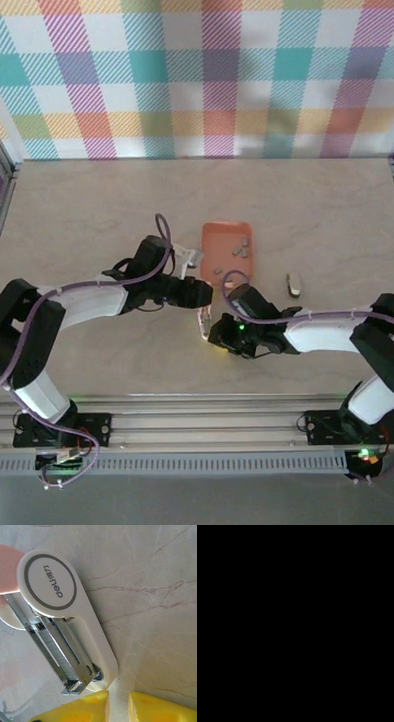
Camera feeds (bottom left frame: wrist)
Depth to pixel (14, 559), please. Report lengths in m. 0.07 metres
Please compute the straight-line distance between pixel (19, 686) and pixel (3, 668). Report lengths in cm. 3 centimetres
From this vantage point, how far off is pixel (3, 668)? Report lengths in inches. 9 inches
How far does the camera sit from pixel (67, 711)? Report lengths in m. 0.07 metres
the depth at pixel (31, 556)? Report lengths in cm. 7 centimetres
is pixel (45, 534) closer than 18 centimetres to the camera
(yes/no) yes
